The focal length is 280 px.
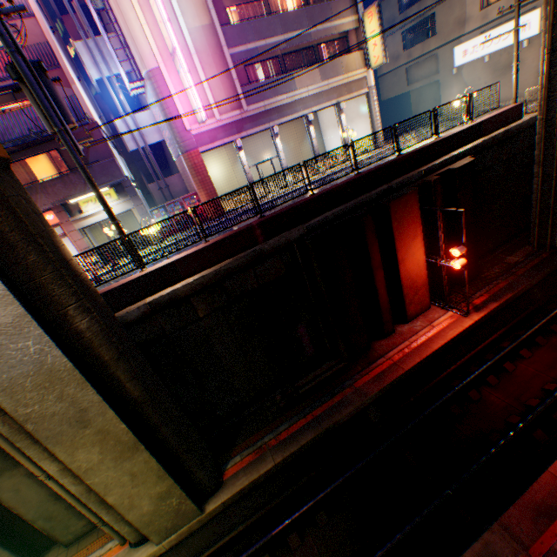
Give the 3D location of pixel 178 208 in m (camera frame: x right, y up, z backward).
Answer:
(-6.85, 4.82, -19.14)

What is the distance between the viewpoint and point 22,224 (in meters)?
5.51

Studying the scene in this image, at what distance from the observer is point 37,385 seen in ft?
19.7

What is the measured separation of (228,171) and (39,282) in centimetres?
2275

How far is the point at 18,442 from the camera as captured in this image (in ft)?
21.5

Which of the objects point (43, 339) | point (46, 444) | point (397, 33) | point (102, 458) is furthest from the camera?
point (397, 33)

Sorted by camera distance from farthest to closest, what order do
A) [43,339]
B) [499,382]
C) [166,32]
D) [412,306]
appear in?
[166,32], [412,306], [499,382], [43,339]

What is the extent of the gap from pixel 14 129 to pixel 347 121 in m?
23.2

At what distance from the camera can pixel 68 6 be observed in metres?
17.0

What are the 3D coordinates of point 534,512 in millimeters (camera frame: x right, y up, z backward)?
(6014, -5483, -6535)

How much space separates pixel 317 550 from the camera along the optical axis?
8156mm

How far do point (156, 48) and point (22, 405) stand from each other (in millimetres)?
18166

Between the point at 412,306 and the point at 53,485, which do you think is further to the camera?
the point at 412,306

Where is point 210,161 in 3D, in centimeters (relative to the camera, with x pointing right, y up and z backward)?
(-621, 1063, -2530)

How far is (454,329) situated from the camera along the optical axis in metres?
12.0

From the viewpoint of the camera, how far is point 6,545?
8570 millimetres

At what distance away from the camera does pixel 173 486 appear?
26.8 feet

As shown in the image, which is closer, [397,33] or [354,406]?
[354,406]

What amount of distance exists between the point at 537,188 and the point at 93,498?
21.4 metres

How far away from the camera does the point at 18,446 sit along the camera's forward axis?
262 inches

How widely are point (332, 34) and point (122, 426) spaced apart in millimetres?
24997

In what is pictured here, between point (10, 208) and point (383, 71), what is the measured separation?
37.4 m

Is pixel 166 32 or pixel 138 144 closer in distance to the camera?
pixel 166 32
